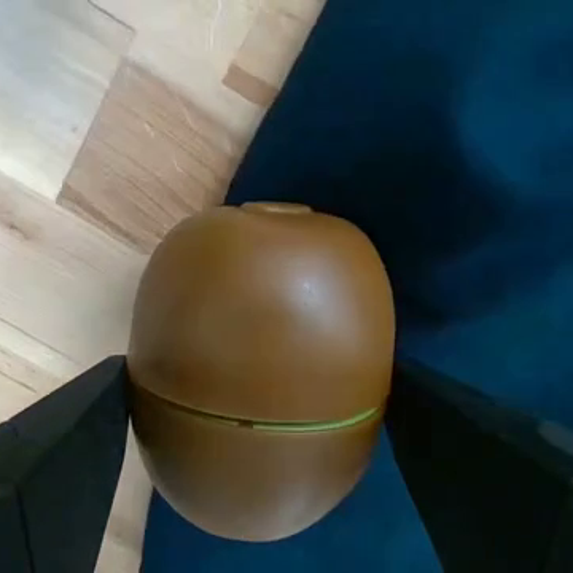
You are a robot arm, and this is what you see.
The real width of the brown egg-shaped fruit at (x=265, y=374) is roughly 0.05 m.
